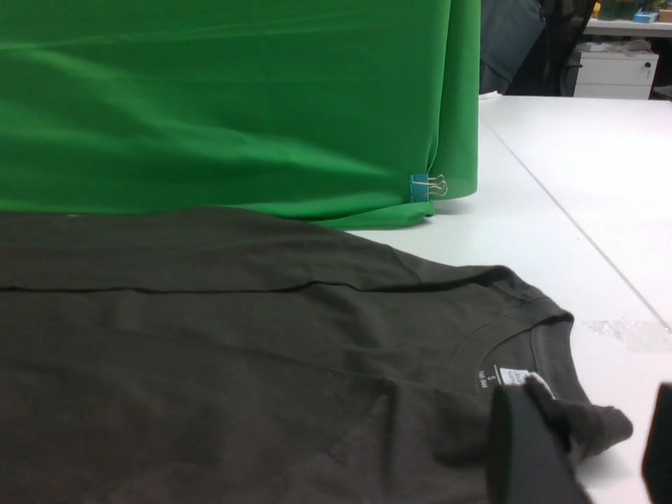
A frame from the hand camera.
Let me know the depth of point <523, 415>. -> 3.8 in
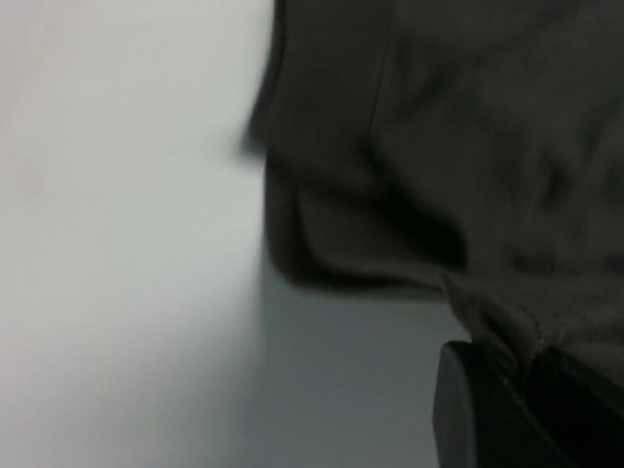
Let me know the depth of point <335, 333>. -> 10.8 in
